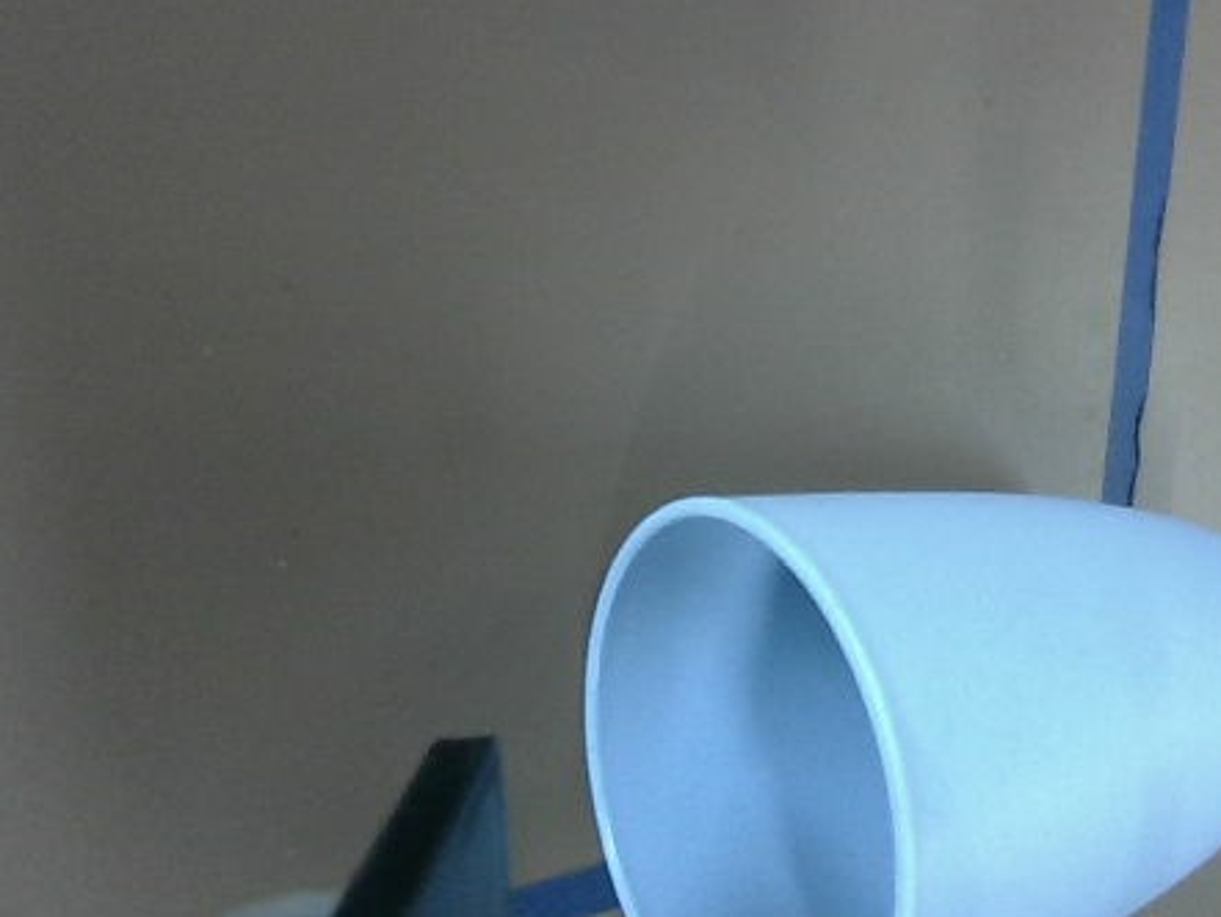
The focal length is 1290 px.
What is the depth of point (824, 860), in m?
0.21
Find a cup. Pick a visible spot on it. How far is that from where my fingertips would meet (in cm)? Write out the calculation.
Where the fingertips would meet: at (888, 765), depth ≈ 15.9 cm
Cup: at (918, 733), depth ≈ 15.0 cm
Forward = object depth − fingertip depth = 15.0 − 15.9 = -0.9 cm
Right of the fingertips ≈ 0.3 cm
Down from the fingertips ≈ -0.6 cm
Distance = √(forward² + right² + down²) = √((-0.9)² + 0.3² + (-0.6)²) = 1.1 cm
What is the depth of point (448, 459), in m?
0.20
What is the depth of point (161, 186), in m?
0.17
